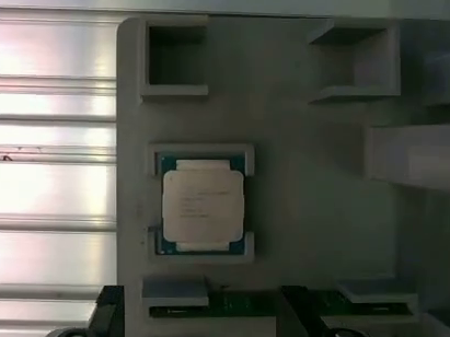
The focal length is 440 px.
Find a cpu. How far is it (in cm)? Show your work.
Location: (203, 205)
Endpoints: (200, 159), (200, 253)
Span in the image = 253 - 159 = 94 px
Real span ≈ 5.1 cm
Depth = focal length × real span / span in the image = 440 × 5.1 / 94 = 23.9 cm
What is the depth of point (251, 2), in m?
0.25
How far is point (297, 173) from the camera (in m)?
0.25
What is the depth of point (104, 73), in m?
0.25
